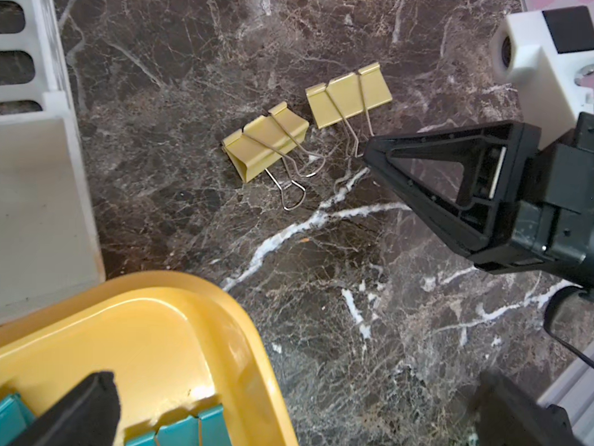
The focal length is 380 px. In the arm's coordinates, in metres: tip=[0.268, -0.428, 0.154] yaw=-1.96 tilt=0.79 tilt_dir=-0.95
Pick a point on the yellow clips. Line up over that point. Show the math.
Yellow clips: pixel (264, 140)
Where the gripper would land: (184, 316)
Offset right in the image ~ 0.040 m
Offset up in the image ~ 0.094 m
Image right, in the arm's axes = (cos(yaw), sin(yaw)) = (cos(-1.96), sin(-1.96)) = (-0.379, -0.925)
Image up, in the arm's axes = (-sin(yaw), cos(yaw)) = (0.925, -0.379)
Move = offset right * image right + offset up * image up = 0.040 * (-0.379, -0.925) + 0.094 * (0.925, -0.379) = (0.072, -0.073) m
Target = tip + move = (0.268, -0.428) + (0.072, -0.073) = (0.340, -0.501) m
Length of the move = sqrt(0.072**2 + (-0.073)**2) = 0.103 m
Lined up before moving (within 0.02 m)? 0.103 >= 0.02, so no
